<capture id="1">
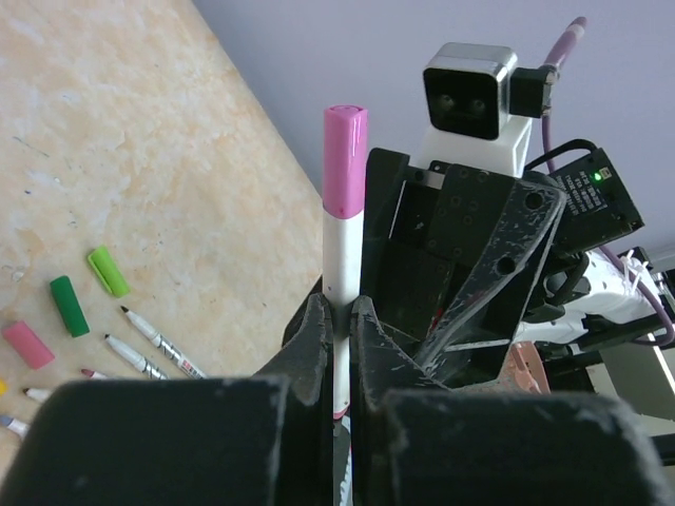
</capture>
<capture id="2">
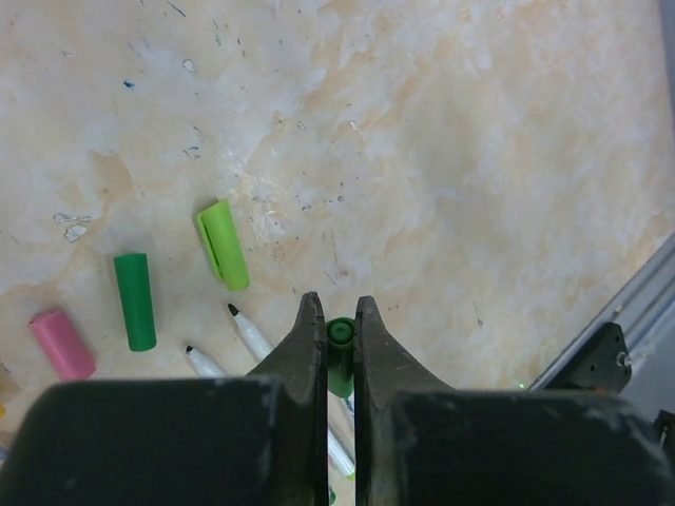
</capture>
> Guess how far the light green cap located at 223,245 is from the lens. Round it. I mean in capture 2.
roughly 0.19 meters
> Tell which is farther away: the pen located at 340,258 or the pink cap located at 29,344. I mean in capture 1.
the pink cap
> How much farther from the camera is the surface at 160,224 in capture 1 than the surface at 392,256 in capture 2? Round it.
0.14 meters
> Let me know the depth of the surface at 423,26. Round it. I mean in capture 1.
roughly 0.58 meters
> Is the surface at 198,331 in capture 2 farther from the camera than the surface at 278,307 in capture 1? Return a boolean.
false
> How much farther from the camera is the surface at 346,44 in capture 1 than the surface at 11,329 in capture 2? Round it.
0.45 meters
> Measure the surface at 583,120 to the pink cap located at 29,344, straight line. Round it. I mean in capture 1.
roughly 0.71 meters
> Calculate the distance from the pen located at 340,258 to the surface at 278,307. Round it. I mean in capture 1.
roughly 0.38 meters
